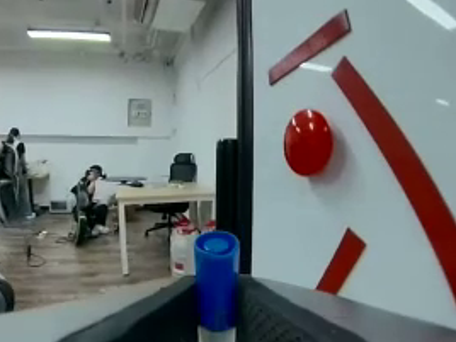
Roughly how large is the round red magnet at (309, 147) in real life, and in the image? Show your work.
Actual size ≈ 2.9 cm
Opposite edges: (309, 109), (309, 176)
Size in the image = 176 - 109 = 67 px
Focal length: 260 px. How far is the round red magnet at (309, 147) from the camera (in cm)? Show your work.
Depth = focal length * actual size / size in the image = 260 * 2.9 / 67 = 11.3 cm
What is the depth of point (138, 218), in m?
3.987
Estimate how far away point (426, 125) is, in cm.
6.5
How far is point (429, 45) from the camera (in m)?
0.062
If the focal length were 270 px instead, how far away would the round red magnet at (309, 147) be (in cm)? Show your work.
Depth = focal length * actual size / size in the image = 270 * 2.9 / 67 = 11.7 cm
